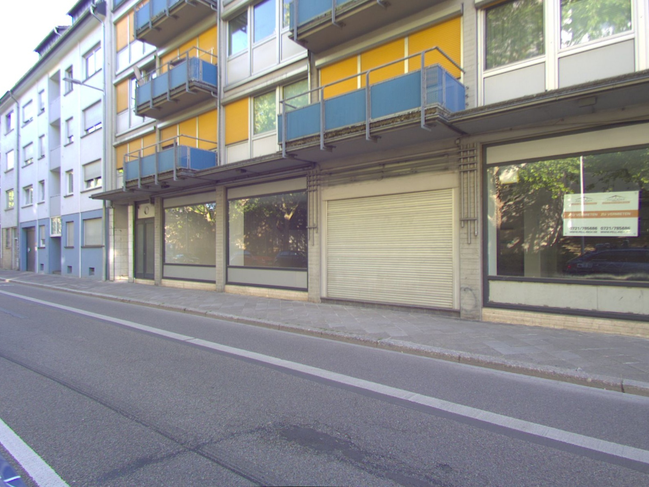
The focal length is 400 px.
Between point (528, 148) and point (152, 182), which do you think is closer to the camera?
point (528, 148)

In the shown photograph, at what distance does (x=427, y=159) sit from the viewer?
8.72 m

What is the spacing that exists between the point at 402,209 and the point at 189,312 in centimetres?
576

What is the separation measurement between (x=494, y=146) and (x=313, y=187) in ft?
14.4

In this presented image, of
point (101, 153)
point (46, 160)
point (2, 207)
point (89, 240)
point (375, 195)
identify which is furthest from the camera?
point (2, 207)

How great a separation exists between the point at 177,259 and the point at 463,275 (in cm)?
1162

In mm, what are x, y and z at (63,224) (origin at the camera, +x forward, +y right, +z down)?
(21924, -14674, -1035)

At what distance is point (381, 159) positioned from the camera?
9306 mm

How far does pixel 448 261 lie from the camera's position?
8459 mm

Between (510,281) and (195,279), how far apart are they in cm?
1015

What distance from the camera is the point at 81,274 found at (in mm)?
20298

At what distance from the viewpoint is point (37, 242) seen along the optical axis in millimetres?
24959

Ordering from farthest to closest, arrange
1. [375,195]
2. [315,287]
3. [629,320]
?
1. [315,287]
2. [375,195]
3. [629,320]

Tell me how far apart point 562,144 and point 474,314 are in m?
3.33

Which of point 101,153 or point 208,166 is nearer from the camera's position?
point 208,166

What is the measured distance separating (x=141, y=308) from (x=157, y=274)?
15.0 feet

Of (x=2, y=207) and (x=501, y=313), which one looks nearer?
(x=501, y=313)

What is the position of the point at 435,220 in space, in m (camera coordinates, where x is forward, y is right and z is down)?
(8.64, 2.32, -0.46)

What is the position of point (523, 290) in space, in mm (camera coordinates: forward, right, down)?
(7621, 3618, 838)

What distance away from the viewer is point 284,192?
11.3 meters

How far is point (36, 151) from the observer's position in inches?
988

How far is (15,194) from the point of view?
28.3 m

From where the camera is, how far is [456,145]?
835 cm
